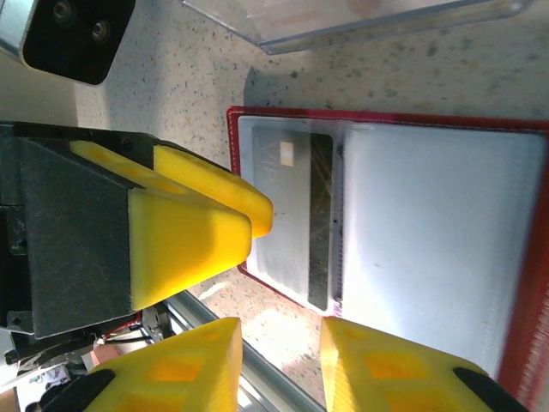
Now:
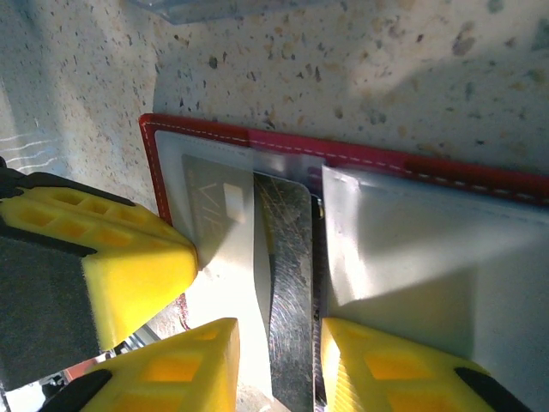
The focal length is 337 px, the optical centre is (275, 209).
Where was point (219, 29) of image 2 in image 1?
[300, 54]
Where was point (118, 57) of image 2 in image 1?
[223, 78]
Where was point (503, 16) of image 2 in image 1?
[448, 37]
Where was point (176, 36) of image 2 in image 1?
[270, 61]
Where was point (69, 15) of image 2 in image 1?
[189, 54]
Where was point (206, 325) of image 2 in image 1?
on the gripper
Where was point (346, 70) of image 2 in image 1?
[374, 70]
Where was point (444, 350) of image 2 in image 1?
on the gripper
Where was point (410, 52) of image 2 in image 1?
[407, 57]
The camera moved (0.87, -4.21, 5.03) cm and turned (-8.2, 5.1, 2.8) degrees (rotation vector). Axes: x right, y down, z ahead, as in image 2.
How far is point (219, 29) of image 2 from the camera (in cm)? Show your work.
Same point in image 1: (300, 54)
Lens distortion: small
Corrected for the turn = (300, 54) rotated by (8.2, -5.1, -2.8) degrees = (261, -9)
Disparity in x = 261 − 219 = 42 px
Pixels from centre = 261 − 275 = -14 px
Depth = (focal length × move right − pixels from centre × move ahead) ÷ disparity = (337 × 0.87 − (-14) × 5.03) ÷ 42 = (293.19 − (-70.42)) ÷ 42 = 363.61 ÷ 42 = 8.7 cm
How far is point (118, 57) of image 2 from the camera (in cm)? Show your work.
Same point in image 1: (223, 78)
Lens distortion: small
Corrected for the turn = (223, 78) rotated by (8.2, -5.1, -2.8) degrees = (179, 19)
Disparity in x = 179 − 118 = 61 px
Pixels from centre = 179 − 275 = -96 px
Depth = (focal length × move right − pixels from centre × move ahead) ÷ disparity = (337 × 0.87 − (-96) × 5.03) ÷ 61 = (293.19 − (-482.88)) ÷ 61 = 776.07 ÷ 61 = 12.7 cm
